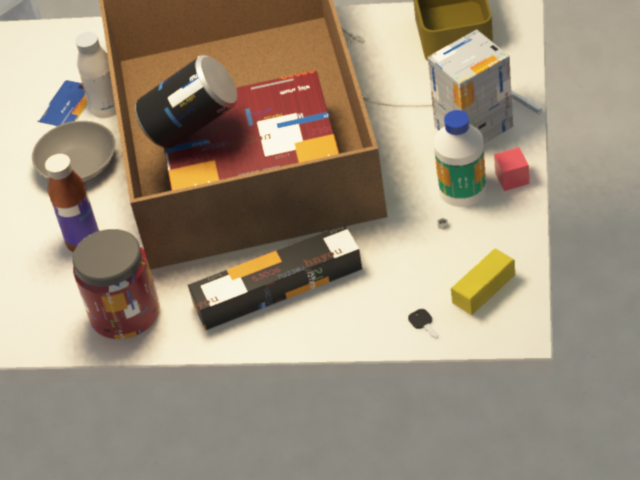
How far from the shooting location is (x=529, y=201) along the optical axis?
208.0 cm

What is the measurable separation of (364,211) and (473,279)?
0.603ft

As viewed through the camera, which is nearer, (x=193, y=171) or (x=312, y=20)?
(x=193, y=171)

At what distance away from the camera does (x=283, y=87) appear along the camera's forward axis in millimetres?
2162

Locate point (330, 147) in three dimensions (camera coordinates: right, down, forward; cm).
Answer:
(1.3, -11.5, 209.7)

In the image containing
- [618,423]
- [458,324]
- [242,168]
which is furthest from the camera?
[618,423]

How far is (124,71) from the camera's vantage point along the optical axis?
7.649 feet

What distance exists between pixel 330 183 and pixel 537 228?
0.844ft

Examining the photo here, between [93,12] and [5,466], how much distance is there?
109.8 centimetres

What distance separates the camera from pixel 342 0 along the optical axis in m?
3.33

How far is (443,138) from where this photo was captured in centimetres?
203.0

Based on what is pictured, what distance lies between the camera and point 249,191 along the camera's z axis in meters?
2.02

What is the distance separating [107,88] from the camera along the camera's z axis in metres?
2.24

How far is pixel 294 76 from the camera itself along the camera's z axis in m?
2.17

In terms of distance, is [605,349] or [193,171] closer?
[193,171]

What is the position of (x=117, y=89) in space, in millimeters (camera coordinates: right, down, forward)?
(-256, -191, 2142)

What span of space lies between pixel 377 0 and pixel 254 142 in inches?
50.01
